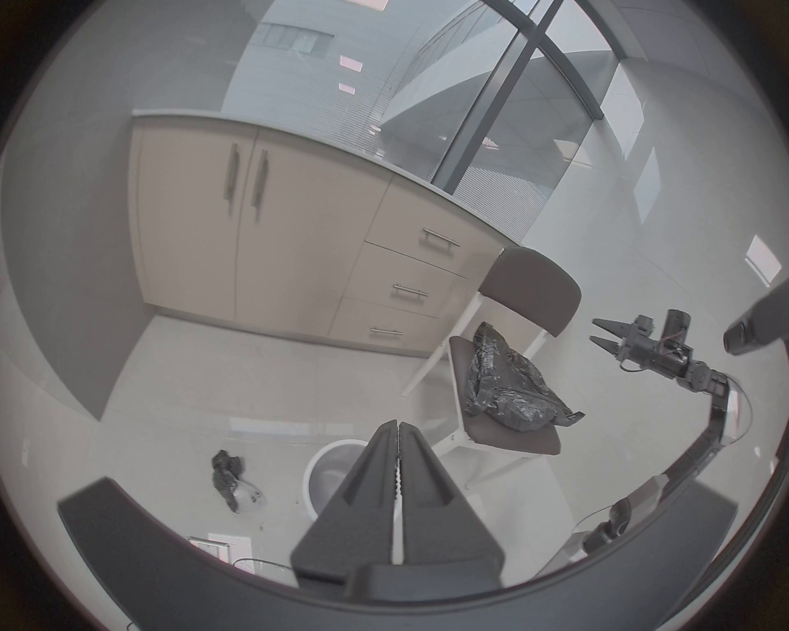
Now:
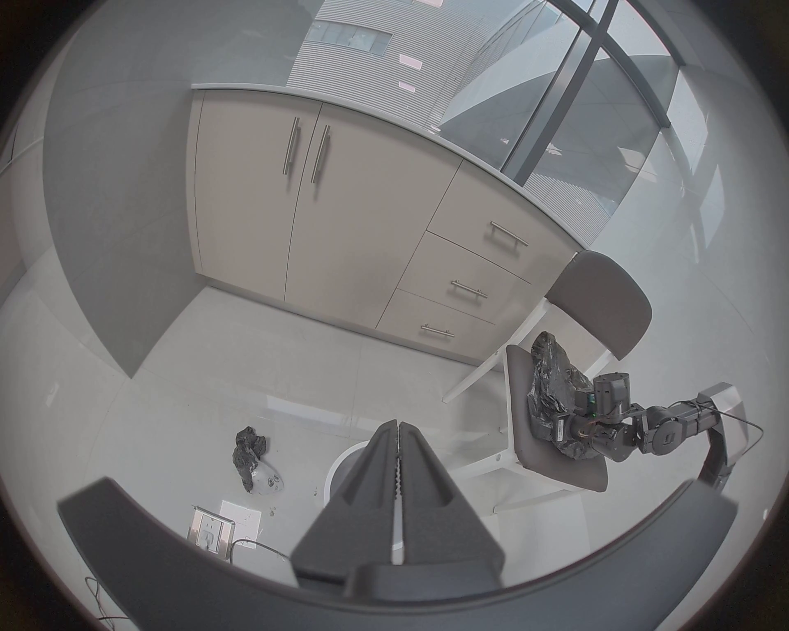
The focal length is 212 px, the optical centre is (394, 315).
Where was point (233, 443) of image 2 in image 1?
[210, 468]
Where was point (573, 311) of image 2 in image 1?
[505, 301]
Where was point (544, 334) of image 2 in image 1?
[483, 324]
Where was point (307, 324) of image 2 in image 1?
[261, 341]
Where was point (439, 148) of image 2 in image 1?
[371, 166]
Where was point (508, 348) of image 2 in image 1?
[451, 339]
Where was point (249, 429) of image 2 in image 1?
[223, 452]
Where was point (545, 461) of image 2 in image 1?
[495, 435]
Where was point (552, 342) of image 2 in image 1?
[489, 330]
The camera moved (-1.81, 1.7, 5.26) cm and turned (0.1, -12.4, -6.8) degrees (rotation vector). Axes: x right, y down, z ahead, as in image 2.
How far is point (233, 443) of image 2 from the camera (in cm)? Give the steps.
In image 1: (210, 468)
Lens distortion: too large to triangulate
Estimated depth ~ 45.9 cm
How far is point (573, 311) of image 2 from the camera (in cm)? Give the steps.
In image 1: (505, 301)
Lens distortion: too large to triangulate
Estimated depth ~ 48.1 cm
